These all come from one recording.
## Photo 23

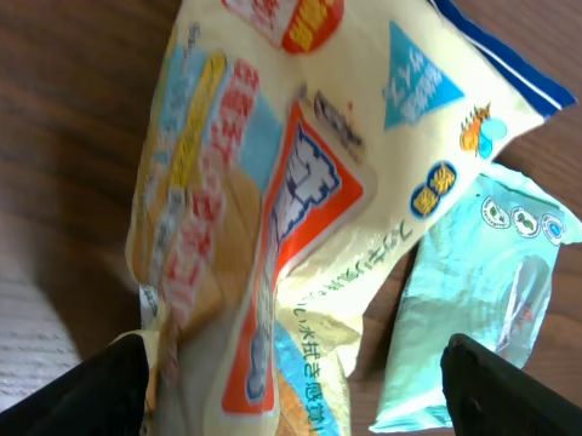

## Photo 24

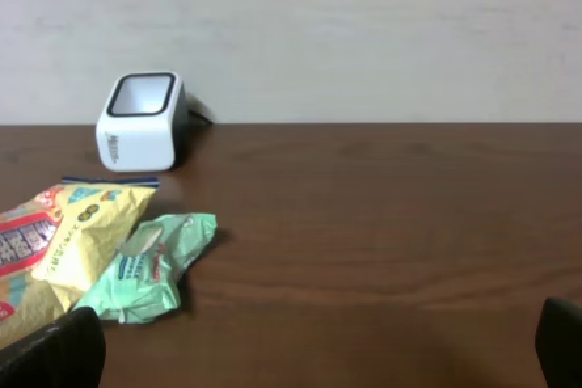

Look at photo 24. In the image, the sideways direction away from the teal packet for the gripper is right.
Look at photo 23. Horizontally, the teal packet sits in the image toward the right.
